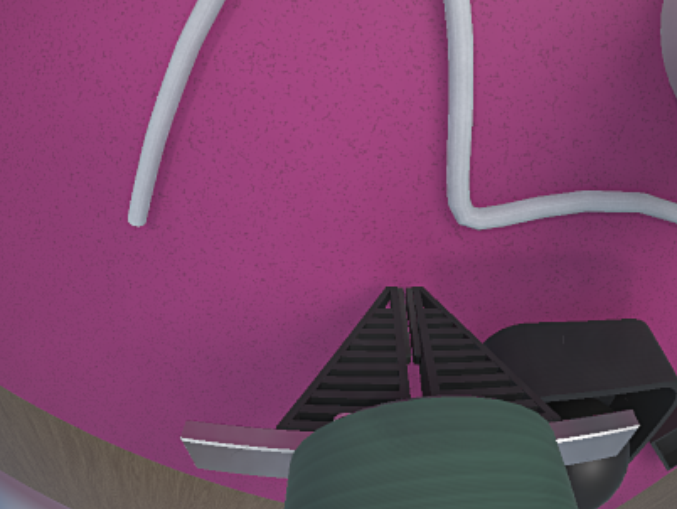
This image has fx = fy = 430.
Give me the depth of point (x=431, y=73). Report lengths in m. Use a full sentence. Relative to the camera, point (x=431, y=73) sits at a depth of 0.104 metres.
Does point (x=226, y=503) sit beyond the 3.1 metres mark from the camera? No.
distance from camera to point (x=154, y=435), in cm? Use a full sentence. Point (x=154, y=435) appears at a camera distance of 22.7 centimetres.
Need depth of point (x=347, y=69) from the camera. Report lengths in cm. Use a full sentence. In camera coordinates, point (x=347, y=69) has a depth of 10.6 centimetres.
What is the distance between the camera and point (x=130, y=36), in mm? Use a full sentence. The camera sees point (x=130, y=36) at a depth of 103 millimetres.
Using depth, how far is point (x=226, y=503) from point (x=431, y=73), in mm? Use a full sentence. Point (x=226, y=503) and point (x=431, y=73) sit about 2712 millimetres from each other.
